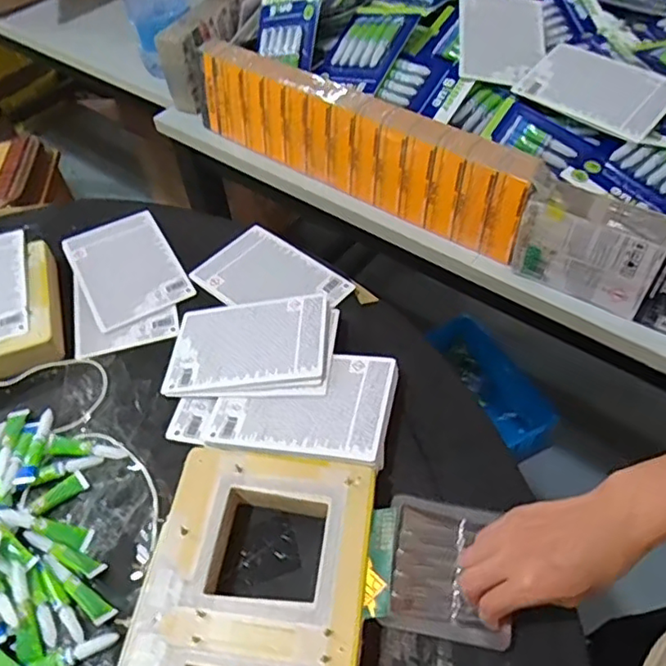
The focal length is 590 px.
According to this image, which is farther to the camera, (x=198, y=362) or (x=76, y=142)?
(x=76, y=142)

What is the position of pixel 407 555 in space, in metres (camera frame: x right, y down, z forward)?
(0.061, 0.182, 0.486)

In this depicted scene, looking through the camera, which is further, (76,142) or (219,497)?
(76,142)

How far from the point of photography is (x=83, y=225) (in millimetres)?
783

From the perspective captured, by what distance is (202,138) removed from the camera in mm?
907

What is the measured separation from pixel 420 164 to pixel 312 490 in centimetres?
40.2

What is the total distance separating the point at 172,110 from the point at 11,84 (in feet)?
5.318

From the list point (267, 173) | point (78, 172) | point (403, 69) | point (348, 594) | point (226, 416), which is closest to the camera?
point (348, 594)

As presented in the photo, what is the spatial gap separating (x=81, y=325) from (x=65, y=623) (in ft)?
1.050

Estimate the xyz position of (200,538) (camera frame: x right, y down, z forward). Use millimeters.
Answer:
(-108, 168, 484)

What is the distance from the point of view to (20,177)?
1106 mm

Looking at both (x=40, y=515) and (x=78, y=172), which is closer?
(x=40, y=515)

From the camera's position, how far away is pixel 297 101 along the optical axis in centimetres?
76.3

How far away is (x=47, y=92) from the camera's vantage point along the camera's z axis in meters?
2.176

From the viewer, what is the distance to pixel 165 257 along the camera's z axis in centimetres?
72.9

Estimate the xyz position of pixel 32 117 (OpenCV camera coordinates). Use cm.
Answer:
(-113.5, -81.4, 224.5)

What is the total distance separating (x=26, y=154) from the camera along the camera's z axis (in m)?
1.147

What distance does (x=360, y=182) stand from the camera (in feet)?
2.562

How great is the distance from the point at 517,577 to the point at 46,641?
1.200ft

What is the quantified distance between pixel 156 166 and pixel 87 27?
2.289ft

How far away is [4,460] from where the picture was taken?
1.825 feet

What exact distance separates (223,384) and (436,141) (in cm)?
35.6

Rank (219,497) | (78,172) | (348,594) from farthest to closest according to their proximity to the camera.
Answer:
(78,172), (219,497), (348,594)
